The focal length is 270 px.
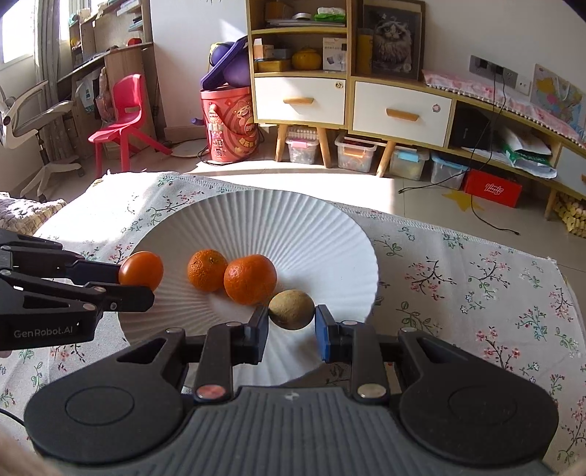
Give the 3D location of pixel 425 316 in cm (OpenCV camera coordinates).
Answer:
(11.7, 5.8, 21.2)

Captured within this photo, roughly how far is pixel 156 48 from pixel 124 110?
44.3 cm

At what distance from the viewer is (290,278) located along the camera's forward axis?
23.3 centimetres

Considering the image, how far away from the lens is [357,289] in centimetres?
18.8

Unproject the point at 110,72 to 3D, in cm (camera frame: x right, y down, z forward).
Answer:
(-100.7, -98.8, 102.5)

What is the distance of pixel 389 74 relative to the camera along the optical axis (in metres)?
0.92

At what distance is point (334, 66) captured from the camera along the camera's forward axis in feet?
2.98

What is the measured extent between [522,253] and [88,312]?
43.7 centimetres

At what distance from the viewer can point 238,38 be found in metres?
1.03

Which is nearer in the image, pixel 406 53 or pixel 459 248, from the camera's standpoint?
pixel 459 248

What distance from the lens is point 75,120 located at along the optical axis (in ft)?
4.31

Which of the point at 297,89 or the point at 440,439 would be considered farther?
the point at 297,89

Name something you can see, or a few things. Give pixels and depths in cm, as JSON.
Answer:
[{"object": "brownish-green fruit", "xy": [292, 309], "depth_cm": 13.7}]

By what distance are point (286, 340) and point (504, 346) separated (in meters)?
0.20

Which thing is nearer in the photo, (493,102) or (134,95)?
(493,102)

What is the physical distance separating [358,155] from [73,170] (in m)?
1.79

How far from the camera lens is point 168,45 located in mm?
1115

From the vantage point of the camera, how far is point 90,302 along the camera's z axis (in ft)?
0.37
